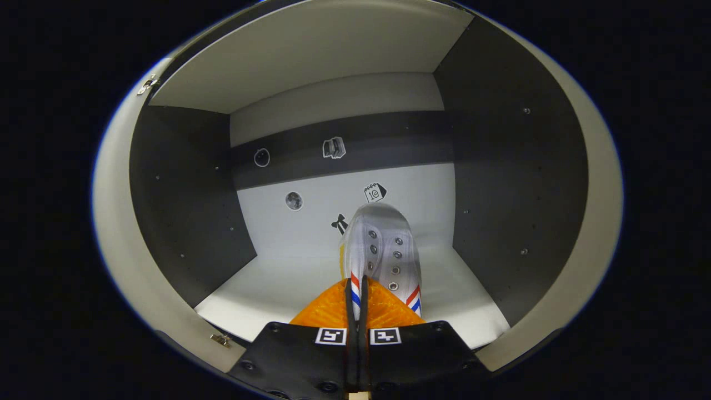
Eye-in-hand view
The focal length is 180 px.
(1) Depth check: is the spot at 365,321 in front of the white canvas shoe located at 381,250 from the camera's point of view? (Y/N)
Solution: Y
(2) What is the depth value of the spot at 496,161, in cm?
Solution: 15.7 cm, roughly.
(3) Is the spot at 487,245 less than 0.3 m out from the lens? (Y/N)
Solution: Y
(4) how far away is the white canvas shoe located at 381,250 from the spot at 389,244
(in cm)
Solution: Around 1.1 cm.
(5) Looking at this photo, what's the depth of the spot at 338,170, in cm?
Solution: Somewhere near 32.1 cm.
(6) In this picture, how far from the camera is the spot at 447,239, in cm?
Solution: That's 34.1 cm.
